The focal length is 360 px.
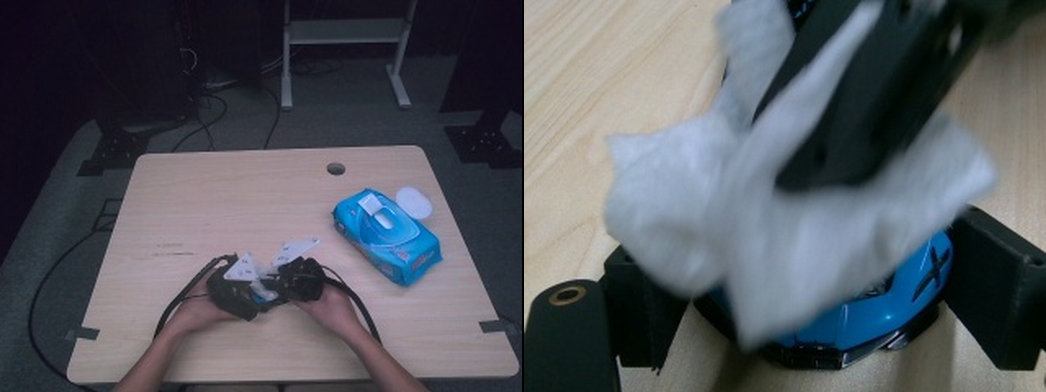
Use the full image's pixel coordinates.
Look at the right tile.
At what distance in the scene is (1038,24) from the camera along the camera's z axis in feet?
0.516

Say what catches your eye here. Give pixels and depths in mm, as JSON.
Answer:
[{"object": "small blue toy car", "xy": [891, 307], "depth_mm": 76}]

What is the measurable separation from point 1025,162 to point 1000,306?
0.259 ft

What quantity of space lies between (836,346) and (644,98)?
119 millimetres

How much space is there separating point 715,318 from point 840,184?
51 mm

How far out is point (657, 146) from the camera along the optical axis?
0.071 meters

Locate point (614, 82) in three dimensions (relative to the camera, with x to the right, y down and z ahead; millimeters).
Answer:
(-71, -47, 147)

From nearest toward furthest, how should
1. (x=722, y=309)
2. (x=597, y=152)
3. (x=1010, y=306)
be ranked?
(x=1010, y=306), (x=722, y=309), (x=597, y=152)

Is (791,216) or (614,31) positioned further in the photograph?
(614,31)

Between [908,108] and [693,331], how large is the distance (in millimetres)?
79

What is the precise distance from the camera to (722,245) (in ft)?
0.219

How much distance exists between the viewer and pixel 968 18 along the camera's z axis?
57mm

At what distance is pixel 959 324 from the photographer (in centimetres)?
9.8

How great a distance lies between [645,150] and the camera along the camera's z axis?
0.234ft

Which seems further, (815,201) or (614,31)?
(614,31)

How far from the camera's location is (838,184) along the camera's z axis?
6.8cm

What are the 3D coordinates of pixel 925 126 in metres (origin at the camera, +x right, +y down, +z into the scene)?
(0.027, -0.013, 0.067)

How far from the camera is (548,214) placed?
11.7 cm
